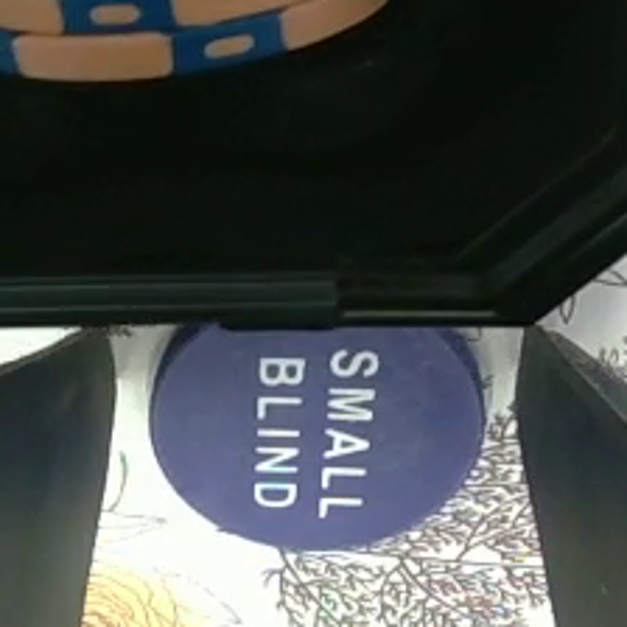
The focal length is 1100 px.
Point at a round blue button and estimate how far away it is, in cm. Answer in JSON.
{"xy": [312, 438], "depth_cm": 15.7}
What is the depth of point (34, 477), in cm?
10.7
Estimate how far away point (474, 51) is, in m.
0.087
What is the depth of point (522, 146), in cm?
8.6
